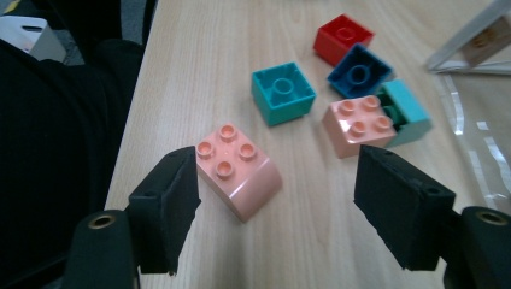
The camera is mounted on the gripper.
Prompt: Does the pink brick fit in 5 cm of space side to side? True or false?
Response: true

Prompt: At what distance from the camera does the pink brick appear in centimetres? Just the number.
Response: 14.0

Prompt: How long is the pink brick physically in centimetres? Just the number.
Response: 5.0

